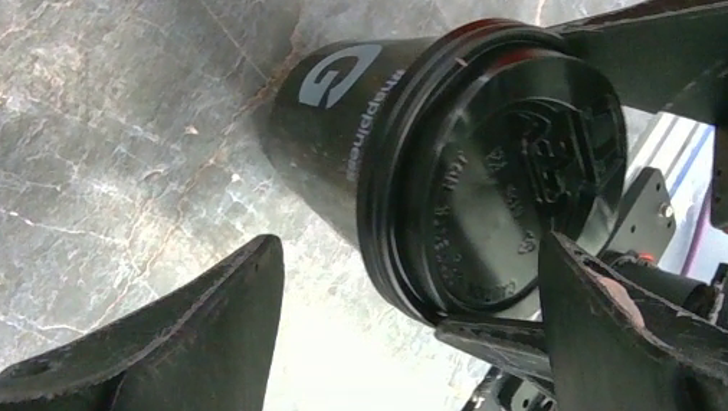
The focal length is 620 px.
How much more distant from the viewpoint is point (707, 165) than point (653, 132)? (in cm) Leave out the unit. 6.5
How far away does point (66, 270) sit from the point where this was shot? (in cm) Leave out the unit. 20.0
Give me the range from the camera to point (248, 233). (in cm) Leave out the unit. 23.6
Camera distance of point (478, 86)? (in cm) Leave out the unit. 14.6
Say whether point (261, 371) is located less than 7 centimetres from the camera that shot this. No.
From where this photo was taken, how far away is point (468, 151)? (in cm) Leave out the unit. 15.1
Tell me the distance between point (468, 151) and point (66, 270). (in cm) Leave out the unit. 13.1
